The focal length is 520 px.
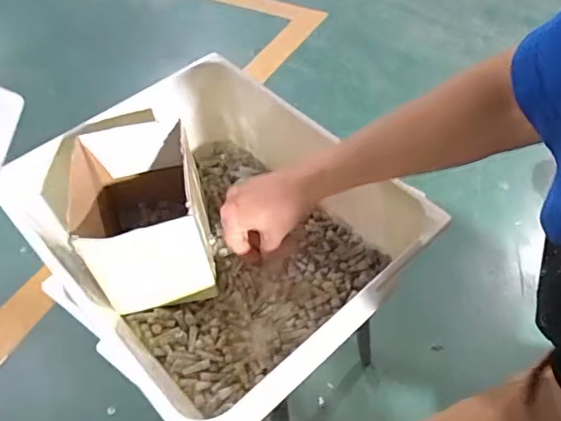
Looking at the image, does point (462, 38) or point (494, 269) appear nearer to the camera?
point (494, 269)

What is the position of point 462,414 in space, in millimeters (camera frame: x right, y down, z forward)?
(146, 162, 406)

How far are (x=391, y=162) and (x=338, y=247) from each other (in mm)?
168

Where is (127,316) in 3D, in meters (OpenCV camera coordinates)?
(-0.150, 0.106, 0.542)

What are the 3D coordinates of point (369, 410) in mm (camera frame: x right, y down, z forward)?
(170, 376, 978)

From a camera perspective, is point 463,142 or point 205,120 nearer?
point 463,142

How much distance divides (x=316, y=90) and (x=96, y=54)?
85.2 centimetres

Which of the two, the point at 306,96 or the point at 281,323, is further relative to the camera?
the point at 306,96

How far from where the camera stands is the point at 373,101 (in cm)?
157.1

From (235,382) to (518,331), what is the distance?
81.7cm

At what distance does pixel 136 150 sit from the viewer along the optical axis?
54.8 cm

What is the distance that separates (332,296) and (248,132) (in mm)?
242

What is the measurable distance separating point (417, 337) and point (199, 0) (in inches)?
61.60

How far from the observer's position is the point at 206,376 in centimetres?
50.0

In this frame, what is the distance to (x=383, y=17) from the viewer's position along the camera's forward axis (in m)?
1.921

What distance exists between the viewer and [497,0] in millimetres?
1916

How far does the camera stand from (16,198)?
22.31 inches

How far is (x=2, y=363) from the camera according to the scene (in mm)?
1180

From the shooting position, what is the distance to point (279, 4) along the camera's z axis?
209.9cm

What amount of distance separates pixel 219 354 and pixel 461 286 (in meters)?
0.815

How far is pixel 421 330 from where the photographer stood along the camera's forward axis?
110.4 centimetres

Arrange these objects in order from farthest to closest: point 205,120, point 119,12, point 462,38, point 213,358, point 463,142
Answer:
point 119,12 > point 462,38 > point 205,120 > point 213,358 > point 463,142

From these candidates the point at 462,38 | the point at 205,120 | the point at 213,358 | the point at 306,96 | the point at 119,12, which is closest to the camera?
the point at 213,358
